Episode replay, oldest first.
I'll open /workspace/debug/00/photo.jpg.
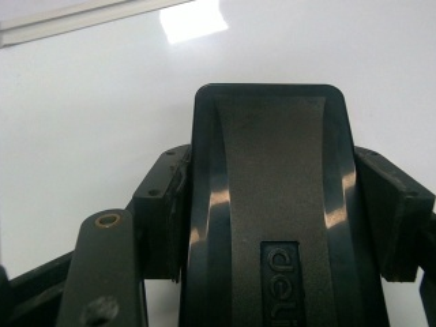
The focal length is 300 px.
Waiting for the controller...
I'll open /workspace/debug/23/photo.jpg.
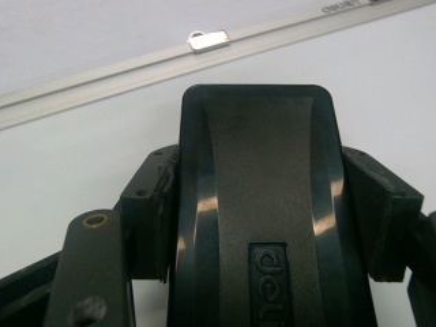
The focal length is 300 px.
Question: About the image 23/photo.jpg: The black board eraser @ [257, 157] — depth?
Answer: About 8.0 centimetres.

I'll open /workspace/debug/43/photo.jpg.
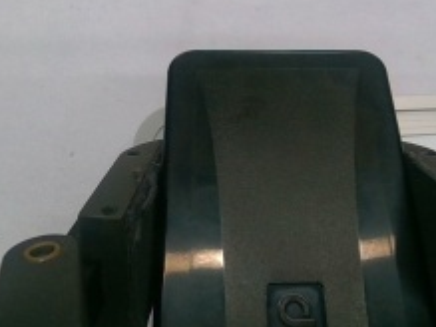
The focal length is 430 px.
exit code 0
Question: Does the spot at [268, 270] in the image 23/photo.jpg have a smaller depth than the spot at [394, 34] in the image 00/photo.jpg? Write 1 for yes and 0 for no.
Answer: 1

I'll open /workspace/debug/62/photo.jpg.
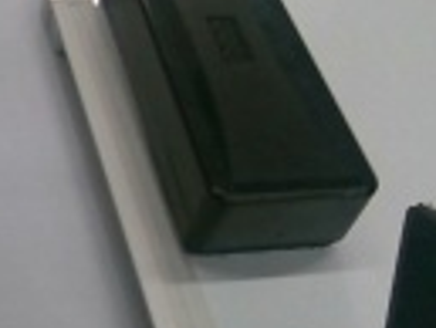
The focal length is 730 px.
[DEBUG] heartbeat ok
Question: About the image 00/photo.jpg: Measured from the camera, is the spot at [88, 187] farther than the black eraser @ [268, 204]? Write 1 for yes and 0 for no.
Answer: 1

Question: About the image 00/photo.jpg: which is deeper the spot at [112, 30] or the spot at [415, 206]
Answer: The spot at [112, 30].

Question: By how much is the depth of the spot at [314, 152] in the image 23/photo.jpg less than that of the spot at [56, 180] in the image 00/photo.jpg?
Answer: 3.5 centimetres.

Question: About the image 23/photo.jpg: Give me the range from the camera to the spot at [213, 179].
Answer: About 7.8 centimetres.

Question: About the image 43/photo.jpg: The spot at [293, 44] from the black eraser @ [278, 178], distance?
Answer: About 12.6 centimetres.

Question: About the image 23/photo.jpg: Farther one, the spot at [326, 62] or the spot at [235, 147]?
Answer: The spot at [326, 62].

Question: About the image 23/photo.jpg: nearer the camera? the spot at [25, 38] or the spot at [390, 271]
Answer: The spot at [390, 271].

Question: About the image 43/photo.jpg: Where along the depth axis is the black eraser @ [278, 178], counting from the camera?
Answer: About 8.0 centimetres.

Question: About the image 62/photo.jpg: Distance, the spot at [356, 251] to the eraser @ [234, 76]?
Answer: About 6.5 centimetres.

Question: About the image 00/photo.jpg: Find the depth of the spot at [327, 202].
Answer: About 7.4 centimetres.

